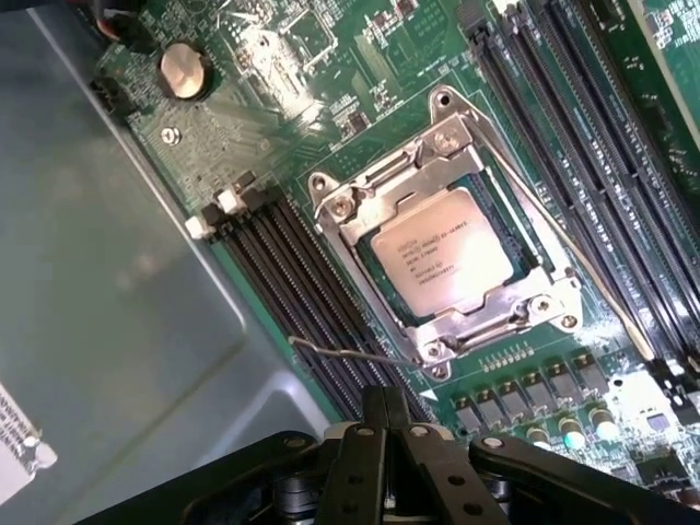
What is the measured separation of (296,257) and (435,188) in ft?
0.217

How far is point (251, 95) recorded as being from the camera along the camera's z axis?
17.0cm

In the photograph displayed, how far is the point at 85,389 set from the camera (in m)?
0.127

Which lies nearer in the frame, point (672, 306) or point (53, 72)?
point (672, 306)

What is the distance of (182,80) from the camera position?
0.560ft

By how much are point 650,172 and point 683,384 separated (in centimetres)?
7.6

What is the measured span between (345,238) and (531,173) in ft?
0.236

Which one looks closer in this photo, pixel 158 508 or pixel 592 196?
pixel 158 508

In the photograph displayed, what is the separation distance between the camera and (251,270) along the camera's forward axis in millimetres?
191

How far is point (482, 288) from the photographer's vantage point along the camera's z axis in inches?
6.35

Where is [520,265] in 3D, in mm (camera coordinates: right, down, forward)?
(62, -1, 156)

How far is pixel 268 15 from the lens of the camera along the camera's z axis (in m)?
0.158

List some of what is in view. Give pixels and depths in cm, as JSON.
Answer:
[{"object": "cpu", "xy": [439, 259], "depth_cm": 16.2}, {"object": "motherboard", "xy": [272, 67], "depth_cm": 16.4}]

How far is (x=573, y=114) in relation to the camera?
13.8 centimetres

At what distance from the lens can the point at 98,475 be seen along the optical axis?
11.9 cm

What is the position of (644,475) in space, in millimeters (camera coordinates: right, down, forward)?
(120, 85, 174)

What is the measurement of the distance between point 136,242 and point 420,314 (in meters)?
0.116

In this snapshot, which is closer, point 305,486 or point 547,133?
point 305,486
